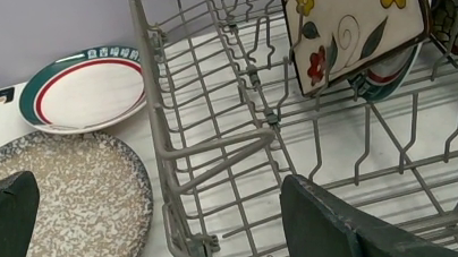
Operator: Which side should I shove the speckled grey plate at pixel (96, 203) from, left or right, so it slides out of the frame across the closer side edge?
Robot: right
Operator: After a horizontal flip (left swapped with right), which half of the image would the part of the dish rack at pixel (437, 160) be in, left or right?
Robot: left
